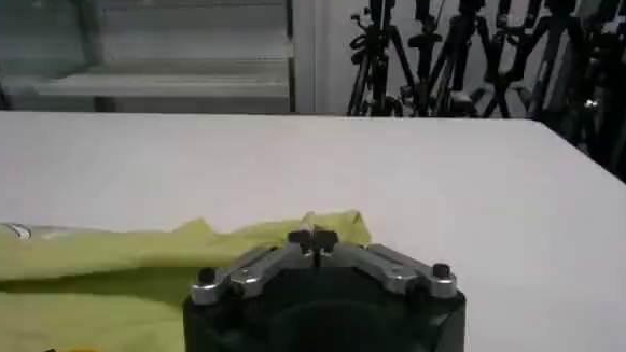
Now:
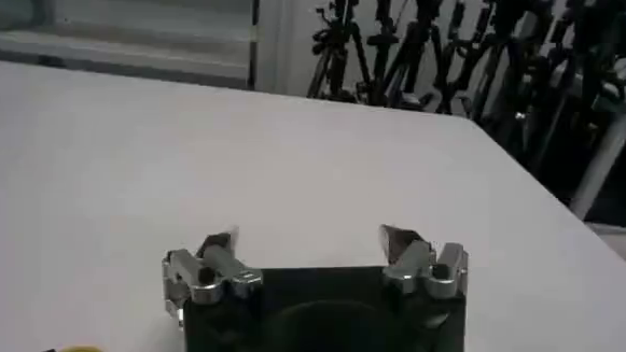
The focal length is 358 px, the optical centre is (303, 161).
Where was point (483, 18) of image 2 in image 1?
[534, 1]
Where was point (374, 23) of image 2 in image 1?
[414, 23]
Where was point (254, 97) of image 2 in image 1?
[299, 121]
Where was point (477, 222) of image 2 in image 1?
[573, 253]
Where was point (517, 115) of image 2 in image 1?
[587, 103]
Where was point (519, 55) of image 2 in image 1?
[583, 36]
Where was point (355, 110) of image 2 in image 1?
[406, 123]
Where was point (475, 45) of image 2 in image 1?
[528, 31]
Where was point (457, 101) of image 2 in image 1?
[512, 93]
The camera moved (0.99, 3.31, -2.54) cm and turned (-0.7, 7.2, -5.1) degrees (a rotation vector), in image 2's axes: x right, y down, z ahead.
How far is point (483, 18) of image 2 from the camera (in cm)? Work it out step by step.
In image 1: (534, 1)
Lens distortion: small
Without the rotation = (534, 1) rotated by (0.7, -7.2, 5.1) degrees = (488, 25)
Shift in y = 25 − 18 = 7 px, too small to triangulate
Depth by eye ≈ 129.8 cm
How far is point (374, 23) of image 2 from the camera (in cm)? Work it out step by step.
In image 1: (414, 23)
Lens distortion: small
Without the rotation = (414, 23) rotated by (0.7, -7.2, 5.1) degrees = (378, 31)
Shift in y = 31 − 23 = 8 px, too small to triangulate
Depth by eye ≈ 150.3 cm
